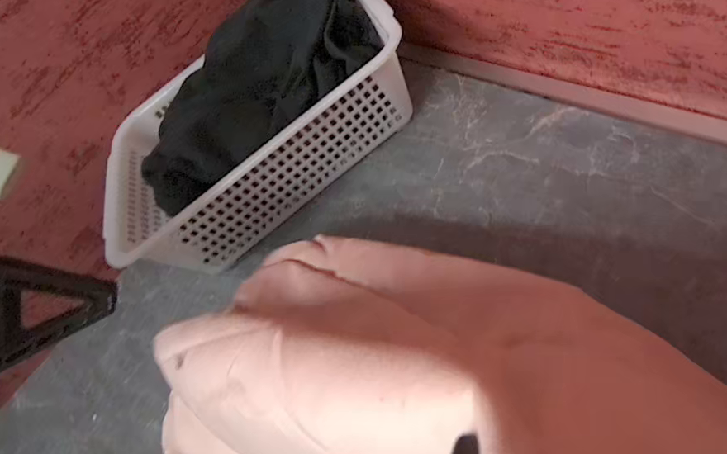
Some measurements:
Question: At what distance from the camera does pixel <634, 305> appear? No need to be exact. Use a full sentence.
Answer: Pixel <634, 305> appears at a camera distance of 37 cm.

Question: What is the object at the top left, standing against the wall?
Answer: It is a white plastic basket with small holes in its sides.

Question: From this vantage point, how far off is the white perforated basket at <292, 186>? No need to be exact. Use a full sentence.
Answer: From the lens, the white perforated basket at <292, 186> is about 61 cm away.

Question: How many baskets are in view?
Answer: There is one basket.

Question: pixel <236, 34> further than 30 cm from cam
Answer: Yes.

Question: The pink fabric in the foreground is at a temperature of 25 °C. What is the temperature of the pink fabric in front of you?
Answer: The pink fabric is at 25 °C.

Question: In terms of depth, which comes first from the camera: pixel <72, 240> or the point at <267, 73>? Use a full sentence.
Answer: Between pixel <72, 240> and the point at <267, 73>, the one more in the foreground is the point at <267, 73>.

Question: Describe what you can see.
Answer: A white perforated basket holding dark fabric stands on a grey marbled surface beside a reddish wall, with a large piece of pink fabric in the foreground and part of a black object at the left edge.

